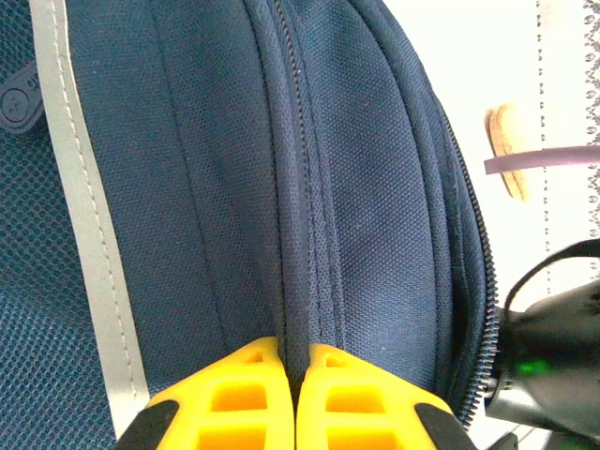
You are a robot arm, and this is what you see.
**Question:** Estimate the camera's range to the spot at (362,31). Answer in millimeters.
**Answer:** ~117 mm

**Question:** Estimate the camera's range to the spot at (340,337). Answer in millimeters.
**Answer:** ~107 mm

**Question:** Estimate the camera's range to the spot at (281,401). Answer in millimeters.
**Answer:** ~65 mm

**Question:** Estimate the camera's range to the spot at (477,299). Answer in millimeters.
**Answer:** ~128 mm

